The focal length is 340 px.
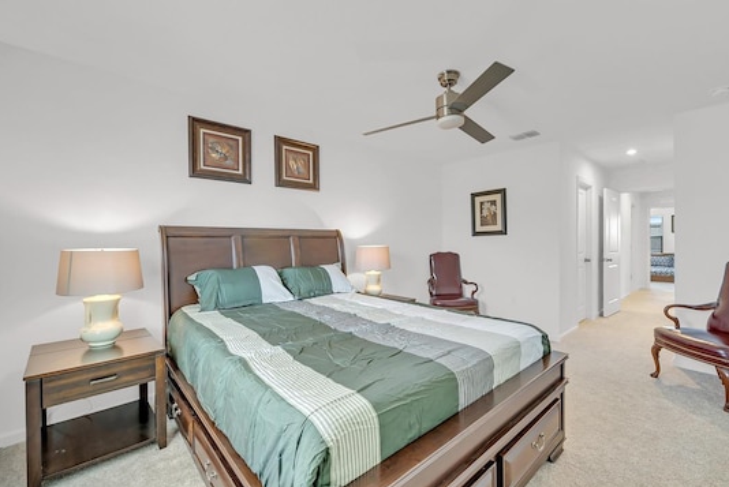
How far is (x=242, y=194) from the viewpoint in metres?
3.44

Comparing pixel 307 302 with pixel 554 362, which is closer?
pixel 554 362

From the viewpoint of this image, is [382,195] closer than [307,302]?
No

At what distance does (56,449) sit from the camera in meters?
2.15

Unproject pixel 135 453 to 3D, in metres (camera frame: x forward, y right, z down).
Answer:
(2.22, -1.41, 1.31)

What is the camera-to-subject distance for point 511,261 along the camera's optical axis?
4.73m

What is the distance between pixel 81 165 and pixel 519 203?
467 centimetres

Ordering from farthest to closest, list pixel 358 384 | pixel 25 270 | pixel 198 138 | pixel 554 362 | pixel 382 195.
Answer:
pixel 382 195, pixel 198 138, pixel 25 270, pixel 554 362, pixel 358 384

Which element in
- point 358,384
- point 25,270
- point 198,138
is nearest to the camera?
point 358,384

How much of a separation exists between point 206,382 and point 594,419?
8.50 feet

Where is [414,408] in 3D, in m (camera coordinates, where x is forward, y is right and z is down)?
(1.26, 0.19, 0.62)

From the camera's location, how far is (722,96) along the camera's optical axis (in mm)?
2807

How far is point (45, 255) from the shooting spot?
2529 mm

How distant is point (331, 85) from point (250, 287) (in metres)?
1.80

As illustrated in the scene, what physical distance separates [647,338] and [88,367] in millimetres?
5639

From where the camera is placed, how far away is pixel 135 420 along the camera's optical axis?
2.44 meters

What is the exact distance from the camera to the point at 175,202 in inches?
121

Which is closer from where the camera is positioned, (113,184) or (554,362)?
(554,362)

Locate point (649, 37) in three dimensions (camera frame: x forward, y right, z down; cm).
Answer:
(207, 184, -133)

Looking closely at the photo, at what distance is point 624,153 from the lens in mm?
4683

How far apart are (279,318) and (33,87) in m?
2.31

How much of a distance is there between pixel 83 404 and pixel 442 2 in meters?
3.59

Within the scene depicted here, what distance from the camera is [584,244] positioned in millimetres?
4945
